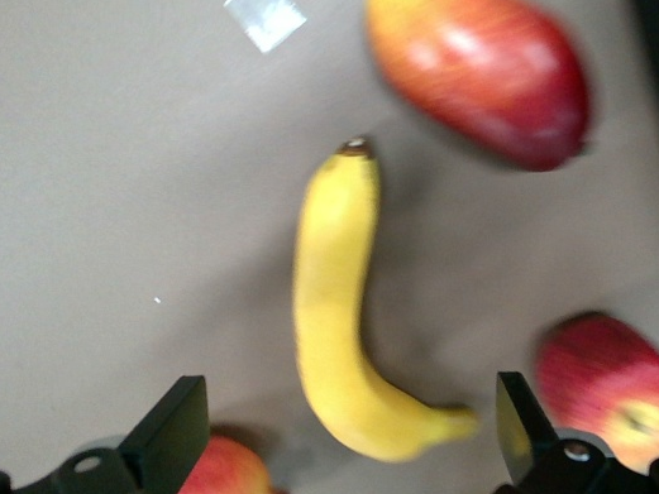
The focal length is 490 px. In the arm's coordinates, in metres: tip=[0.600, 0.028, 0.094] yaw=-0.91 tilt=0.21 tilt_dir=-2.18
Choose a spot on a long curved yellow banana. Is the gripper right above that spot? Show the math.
Long curved yellow banana: pixel (338, 308)
Going straight down, the gripper lands at: (354, 287)
Error right in the picture ≈ -0.009 m
Error up in the picture ≈ -0.010 m
Picture right, in the arm's axes = (cos(yaw), sin(yaw)) = (cos(-0.91), sin(-0.91)) = (0.614, -0.790)
Picture up, in the arm's axes = (-sin(yaw), cos(yaw)) = (0.790, 0.614)
Move = error right * picture right + error up * picture up = -0.009 * (0.614, -0.790) + (-0.010) * (0.790, 0.614) = (-0.013, 0.001) m
Target = tip + move = (0.600, 0.028) + (-0.013, 0.001) = (0.587, 0.029) m
Length of the move = sqrt((-0.013)^2 + 0.001^2) = 0.013 m
Lined up (within 0.02 m)? 0.013 < 0.02, so yes
